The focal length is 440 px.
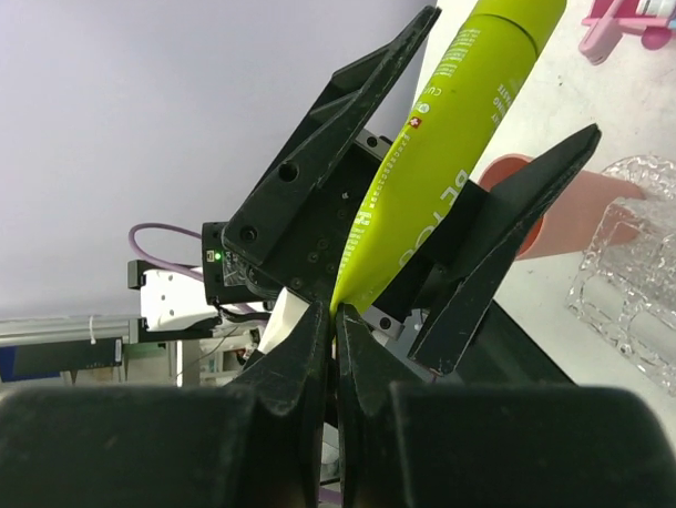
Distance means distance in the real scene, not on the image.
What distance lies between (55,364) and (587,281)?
0.852 meters

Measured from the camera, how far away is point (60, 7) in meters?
0.573

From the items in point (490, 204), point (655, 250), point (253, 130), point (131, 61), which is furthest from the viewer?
point (253, 130)

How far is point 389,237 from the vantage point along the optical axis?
146mm

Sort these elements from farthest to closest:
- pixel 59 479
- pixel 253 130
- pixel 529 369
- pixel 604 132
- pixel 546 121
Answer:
pixel 253 130 → pixel 529 369 → pixel 546 121 → pixel 604 132 → pixel 59 479

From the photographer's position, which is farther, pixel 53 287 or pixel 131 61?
pixel 53 287

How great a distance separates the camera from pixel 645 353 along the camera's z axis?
1.242ft

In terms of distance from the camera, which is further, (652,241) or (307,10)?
(307,10)

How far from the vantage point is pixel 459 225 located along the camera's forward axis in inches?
8.80

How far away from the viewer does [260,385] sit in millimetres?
75

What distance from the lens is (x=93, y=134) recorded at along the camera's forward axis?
0.667 m

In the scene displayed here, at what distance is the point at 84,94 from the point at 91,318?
39.5 cm

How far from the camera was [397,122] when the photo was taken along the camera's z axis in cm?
81.9

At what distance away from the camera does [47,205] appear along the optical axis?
2.302 ft

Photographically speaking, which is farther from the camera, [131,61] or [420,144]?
[131,61]

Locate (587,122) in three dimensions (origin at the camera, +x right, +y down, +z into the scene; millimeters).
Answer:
(248, -130, 428)

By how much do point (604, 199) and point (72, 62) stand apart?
683 mm

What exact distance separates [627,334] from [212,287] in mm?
367

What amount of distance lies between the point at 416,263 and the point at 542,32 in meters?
0.116

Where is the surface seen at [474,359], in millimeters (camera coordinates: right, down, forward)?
(190, 147, 604)

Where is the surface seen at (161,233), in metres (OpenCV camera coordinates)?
(-0.319, -0.037, 0.786)

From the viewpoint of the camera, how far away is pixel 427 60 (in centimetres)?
70.6

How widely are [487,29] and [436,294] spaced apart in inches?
4.48
